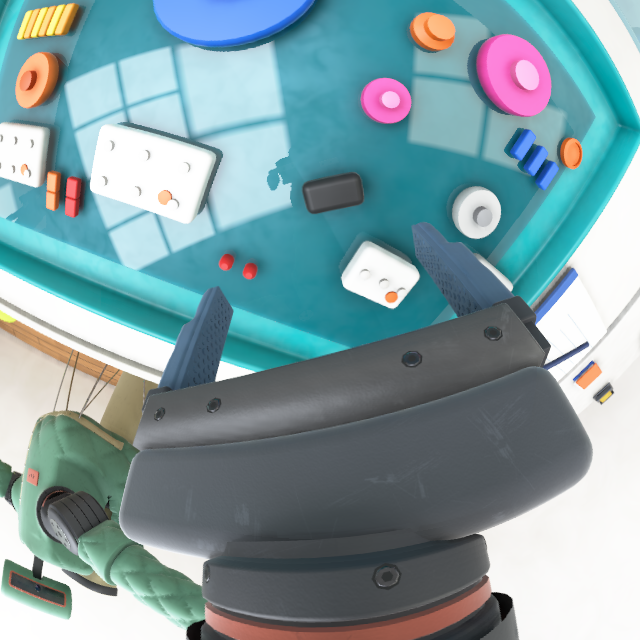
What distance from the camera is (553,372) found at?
53.2cm

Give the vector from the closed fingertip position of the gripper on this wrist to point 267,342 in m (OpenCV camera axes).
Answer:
(-0.076, 0.061, 0.261)

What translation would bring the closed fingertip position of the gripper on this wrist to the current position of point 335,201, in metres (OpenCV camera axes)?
(0.017, -0.088, 0.106)

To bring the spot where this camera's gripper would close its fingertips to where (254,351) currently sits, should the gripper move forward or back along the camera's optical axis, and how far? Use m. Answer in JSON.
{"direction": "forward", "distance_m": 0.247}

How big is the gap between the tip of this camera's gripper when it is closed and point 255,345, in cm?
28.1

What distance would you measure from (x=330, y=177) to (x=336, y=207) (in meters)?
0.031

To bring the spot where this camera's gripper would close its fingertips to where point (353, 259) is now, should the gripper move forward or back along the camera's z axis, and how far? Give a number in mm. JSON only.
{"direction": "forward", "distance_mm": 160}

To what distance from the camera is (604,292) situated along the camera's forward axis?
39.2cm

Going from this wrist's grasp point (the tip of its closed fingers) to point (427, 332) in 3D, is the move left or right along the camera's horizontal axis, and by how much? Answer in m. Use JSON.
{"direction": "right", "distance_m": 0.028}

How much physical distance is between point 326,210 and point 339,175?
0.038 metres

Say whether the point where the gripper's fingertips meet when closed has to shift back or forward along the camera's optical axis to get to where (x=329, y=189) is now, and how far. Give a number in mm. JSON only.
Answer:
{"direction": "forward", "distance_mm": 98}

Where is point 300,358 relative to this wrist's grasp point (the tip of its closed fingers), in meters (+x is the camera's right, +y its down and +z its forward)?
(-0.028, 0.088, 0.282)

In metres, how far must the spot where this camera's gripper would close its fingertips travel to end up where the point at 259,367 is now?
0.263

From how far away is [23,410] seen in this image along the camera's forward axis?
3.502ft

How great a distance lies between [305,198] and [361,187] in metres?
0.056

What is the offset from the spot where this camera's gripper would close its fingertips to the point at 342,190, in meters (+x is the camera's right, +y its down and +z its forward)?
(0.024, -0.097, 0.099)

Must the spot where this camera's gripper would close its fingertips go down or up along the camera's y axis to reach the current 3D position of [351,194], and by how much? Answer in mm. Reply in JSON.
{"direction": "up", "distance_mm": 94}

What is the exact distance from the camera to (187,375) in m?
0.103

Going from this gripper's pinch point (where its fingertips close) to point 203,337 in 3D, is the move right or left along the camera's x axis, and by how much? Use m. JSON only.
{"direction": "left", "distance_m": 0.053}

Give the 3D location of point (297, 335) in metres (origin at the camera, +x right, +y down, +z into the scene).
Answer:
(-0.033, 0.023, 0.406)
